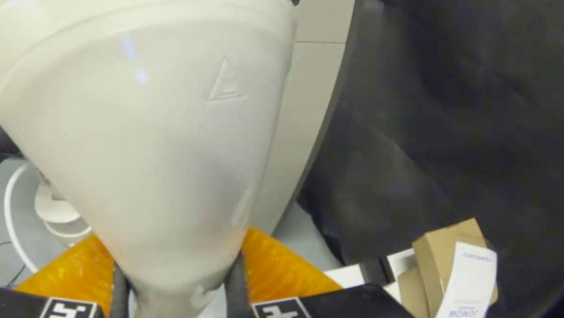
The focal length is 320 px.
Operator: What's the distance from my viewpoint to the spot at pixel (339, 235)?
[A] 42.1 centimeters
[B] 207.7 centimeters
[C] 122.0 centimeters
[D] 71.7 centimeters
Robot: [C]
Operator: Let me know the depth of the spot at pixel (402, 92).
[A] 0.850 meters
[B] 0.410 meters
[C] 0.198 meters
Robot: [A]
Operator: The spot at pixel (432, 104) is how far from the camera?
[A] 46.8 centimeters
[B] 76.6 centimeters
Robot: [B]
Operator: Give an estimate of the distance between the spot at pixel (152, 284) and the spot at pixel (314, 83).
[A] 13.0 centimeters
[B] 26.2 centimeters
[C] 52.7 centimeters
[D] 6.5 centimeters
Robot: [C]
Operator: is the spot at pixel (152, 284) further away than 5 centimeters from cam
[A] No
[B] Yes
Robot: [B]
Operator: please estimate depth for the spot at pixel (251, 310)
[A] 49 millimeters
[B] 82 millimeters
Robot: [B]
